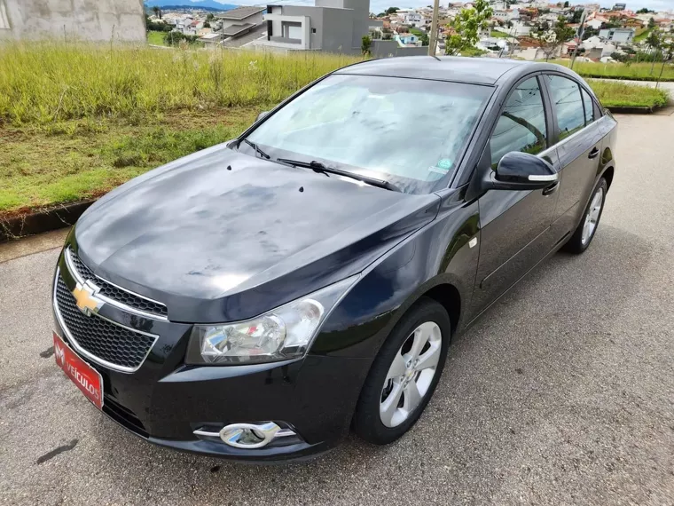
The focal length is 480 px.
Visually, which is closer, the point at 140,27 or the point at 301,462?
the point at 301,462

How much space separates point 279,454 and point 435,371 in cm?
94

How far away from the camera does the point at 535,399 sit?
2547mm

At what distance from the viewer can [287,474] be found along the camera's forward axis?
2.03 meters

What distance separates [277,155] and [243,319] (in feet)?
4.53

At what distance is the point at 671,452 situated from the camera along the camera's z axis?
7.34ft

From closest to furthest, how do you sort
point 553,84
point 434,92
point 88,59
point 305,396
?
point 305,396 → point 434,92 → point 553,84 → point 88,59

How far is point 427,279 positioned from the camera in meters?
2.01

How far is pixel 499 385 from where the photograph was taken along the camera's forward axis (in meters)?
2.64

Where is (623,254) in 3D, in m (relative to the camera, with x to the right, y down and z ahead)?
(2.63, 0.01, 4.39)

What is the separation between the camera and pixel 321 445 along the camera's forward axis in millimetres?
1833

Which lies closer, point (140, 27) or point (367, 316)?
point (367, 316)

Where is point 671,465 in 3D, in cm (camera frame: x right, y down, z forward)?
(151, 96, 216)

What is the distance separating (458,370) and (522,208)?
1.01m

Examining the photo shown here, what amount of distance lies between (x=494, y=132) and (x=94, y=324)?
2101 mm

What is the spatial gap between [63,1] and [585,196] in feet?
74.9

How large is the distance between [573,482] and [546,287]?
1935 millimetres

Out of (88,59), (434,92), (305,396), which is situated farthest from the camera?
(88,59)

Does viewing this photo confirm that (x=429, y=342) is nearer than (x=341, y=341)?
No

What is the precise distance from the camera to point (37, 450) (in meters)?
2.11

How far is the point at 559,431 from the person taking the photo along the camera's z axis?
7.63 feet

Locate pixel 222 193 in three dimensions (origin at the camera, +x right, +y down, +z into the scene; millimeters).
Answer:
(-561, -288, 2340)

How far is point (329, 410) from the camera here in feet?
5.87
